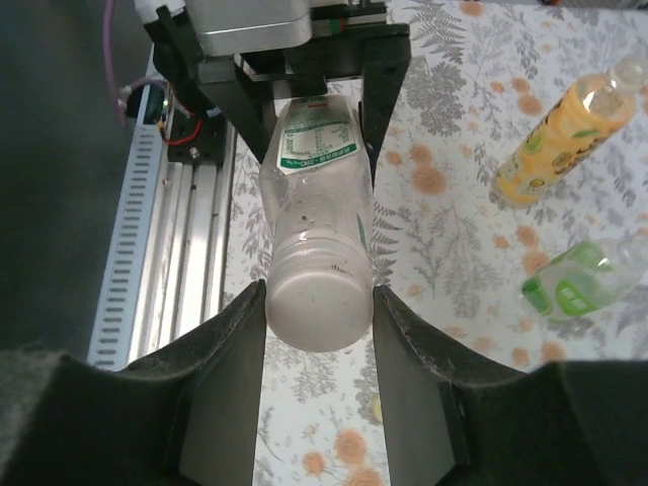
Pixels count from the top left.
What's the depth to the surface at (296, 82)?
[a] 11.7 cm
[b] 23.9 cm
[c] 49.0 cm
b
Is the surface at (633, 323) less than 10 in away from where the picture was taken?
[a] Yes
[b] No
b
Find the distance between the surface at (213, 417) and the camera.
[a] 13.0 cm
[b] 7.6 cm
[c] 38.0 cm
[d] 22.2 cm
b
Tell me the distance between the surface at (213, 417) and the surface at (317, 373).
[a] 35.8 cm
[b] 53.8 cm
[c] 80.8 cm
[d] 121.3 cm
a
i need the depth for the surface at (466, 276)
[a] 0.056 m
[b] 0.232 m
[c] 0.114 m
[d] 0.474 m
d
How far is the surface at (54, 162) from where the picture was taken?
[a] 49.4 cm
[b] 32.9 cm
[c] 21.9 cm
a
